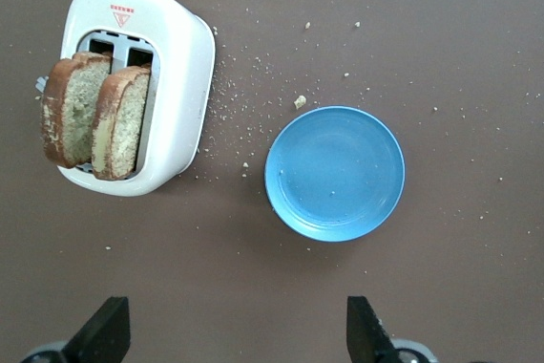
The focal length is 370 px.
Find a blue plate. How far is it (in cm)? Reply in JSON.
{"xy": [334, 164], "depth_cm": 53.8}
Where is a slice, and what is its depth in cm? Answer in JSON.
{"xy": [120, 103], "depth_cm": 32.0}
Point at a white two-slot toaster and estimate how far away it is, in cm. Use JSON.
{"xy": [129, 21], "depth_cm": 36.3}
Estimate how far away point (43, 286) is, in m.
0.60
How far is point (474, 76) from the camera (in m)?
0.51
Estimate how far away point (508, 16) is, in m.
0.49
